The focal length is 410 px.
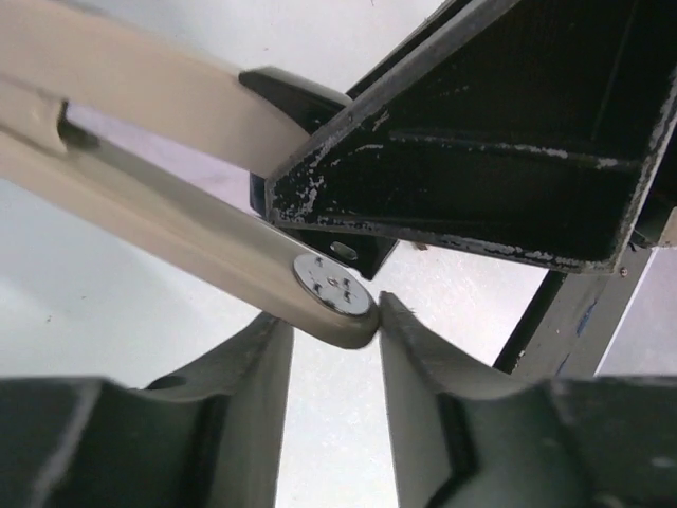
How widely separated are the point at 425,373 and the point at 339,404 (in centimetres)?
19.6

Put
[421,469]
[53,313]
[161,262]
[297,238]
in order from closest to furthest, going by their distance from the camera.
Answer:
[421,469] < [297,238] < [53,313] < [161,262]

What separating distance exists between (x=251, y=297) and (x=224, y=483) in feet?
0.173

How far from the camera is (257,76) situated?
0.093 metres

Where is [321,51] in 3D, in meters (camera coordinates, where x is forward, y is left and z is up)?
(0.247, 0.013, 0.122)

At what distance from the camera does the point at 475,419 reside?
0.053 meters

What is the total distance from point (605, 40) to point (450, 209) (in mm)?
42

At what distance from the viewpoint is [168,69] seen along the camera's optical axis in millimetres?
91

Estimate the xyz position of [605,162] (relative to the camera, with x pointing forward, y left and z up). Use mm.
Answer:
(83, -53, 19)

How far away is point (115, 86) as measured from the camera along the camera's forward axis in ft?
0.301

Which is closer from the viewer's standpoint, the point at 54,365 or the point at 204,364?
the point at 204,364

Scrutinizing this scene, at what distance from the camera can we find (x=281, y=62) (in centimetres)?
23.4

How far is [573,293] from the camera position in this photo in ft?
1.380

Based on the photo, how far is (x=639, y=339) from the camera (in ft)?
1.656

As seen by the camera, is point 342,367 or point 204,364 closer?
point 204,364

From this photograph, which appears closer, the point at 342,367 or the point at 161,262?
the point at 161,262

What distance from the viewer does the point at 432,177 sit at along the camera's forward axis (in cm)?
9.2

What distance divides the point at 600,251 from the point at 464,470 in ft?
0.187

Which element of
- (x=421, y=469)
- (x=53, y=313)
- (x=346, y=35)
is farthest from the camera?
(x=346, y=35)

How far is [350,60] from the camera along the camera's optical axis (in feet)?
0.848

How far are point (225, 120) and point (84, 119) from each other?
12.8 cm

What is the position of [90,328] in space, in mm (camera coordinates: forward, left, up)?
(188, 115, -33)

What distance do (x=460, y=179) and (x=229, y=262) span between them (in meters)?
0.060
